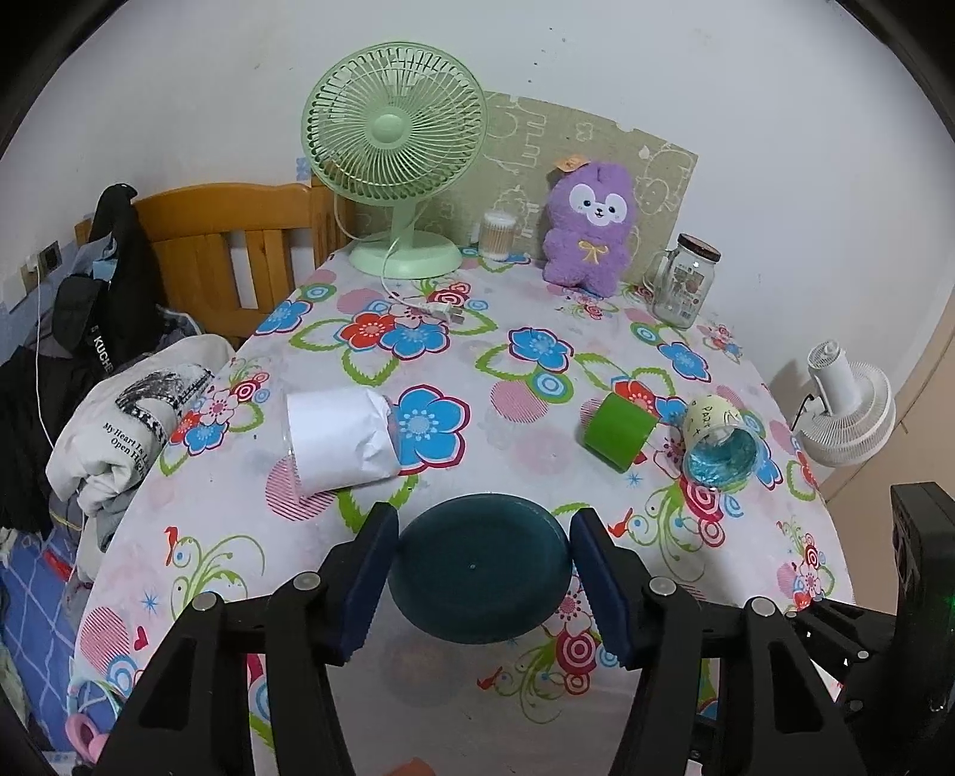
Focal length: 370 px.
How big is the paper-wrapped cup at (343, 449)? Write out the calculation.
Physical size ~ 6.4 cm
Opposite edges: (333, 388), (350, 487)
Apparent size = sqrt((350 - 333)**2 + (487 - 388)**2) = 100 px
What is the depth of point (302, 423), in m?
0.199
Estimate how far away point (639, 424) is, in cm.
27.1
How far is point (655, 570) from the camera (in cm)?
23.5
